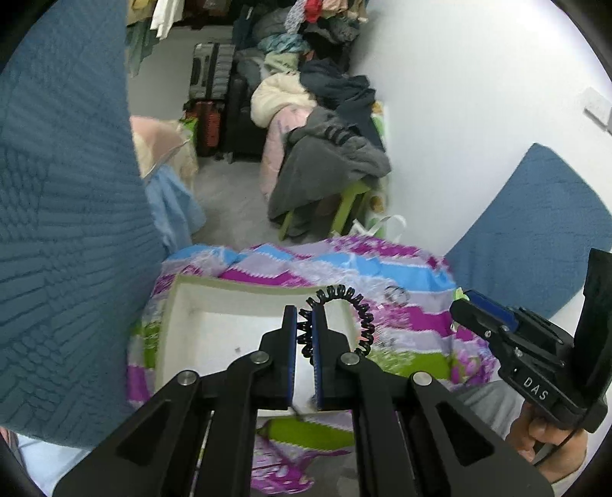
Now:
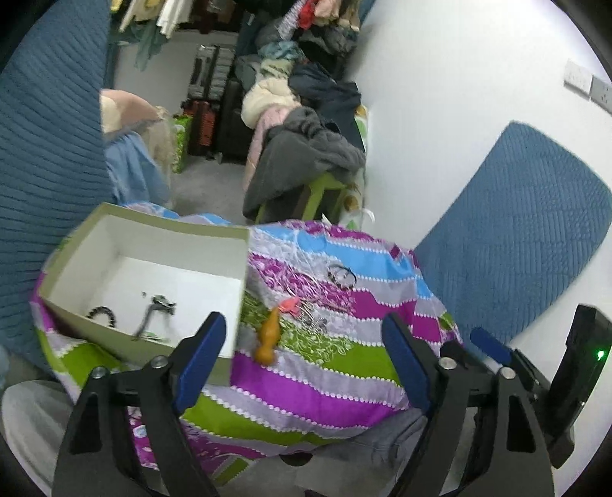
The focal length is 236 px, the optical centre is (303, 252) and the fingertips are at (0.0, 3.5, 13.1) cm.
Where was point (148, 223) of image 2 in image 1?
[227, 288]
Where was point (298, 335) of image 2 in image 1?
[378, 357]
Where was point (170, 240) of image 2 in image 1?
[249, 298]
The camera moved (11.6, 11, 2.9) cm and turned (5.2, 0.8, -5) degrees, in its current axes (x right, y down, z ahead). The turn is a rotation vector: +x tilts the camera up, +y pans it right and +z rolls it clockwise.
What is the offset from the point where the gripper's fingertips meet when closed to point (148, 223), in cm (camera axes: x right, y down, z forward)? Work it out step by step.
Same point in image 1: (227, 288)
Lens distortion: too large to triangulate
Depth ≈ 27.4 cm
Right of the camera ≈ -21.5 cm
Down from the camera ≈ -4.0 cm
From the fingertips = (right, down, depth) - fingertips = (-21.5, -4.0, 27.4) - (0.0, 3.5, 13.1) = (-21.5, -7.5, 14.3) cm
Between the fingers? no
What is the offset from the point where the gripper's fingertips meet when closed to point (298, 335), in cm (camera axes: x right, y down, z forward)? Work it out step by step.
Same point in image 1: (378, 357)
Lens distortion: too large to triangulate
Depth ≈ 32.3 cm
Right of the camera ≈ -0.8 cm
Down from the camera ≈ 11.9 cm
From the fingertips = (right, down, depth) - fingertips = (-0.8, 11.9, 32.3) - (0.0, 3.5, 13.1) = (-0.8, 8.4, 19.2) cm
Between the fingers? no
